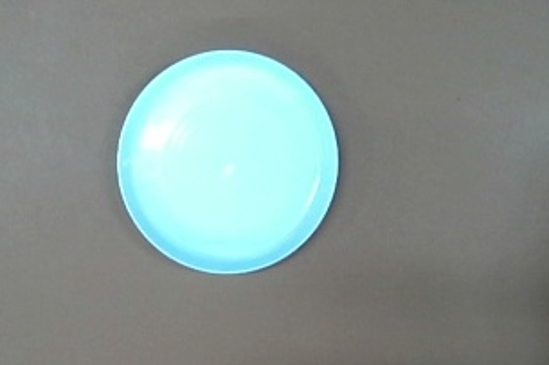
Operator: Let's figure out how wide the light blue plate is.
Options: 18.8 cm | 40.5 cm
Robot: 18.8 cm
